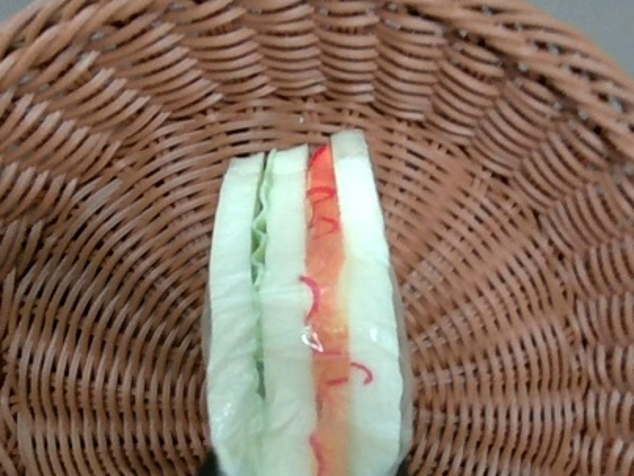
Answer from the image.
- Find the basket and give the pixel.
= (40, 289)
- is there a sandwich here
Reply YES or NO.
= YES.
